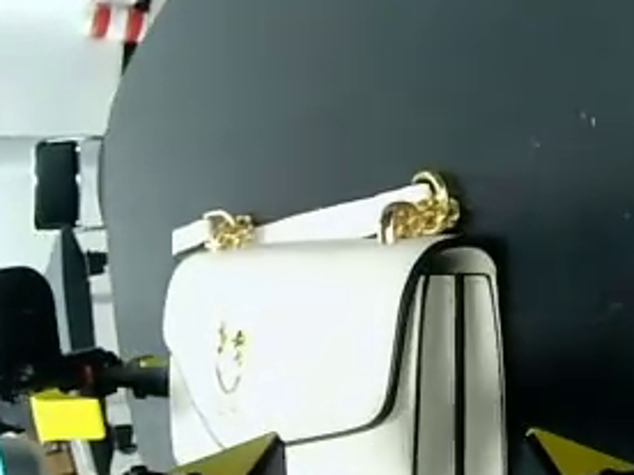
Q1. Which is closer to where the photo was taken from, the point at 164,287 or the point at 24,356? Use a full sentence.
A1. From the camera's viewpoint, the closer of the point at 164,287 and the point at 24,356 is the point at 24,356.

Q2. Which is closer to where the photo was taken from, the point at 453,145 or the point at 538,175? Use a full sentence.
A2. From the camera's viewpoint, the closer of the point at 453,145 and the point at 538,175 is the point at 538,175.

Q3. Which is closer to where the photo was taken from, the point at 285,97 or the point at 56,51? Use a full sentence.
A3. From the camera's viewpoint, the closer of the point at 285,97 and the point at 56,51 is the point at 285,97.

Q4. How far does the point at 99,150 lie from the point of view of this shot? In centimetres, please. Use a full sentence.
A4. The distance between the lens and the point at 99,150 is 168.9 cm.

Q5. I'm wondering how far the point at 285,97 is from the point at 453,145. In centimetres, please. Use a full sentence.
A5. The point at 285,97 lies at a distance from the point at 453,145 of about 12.9 cm.

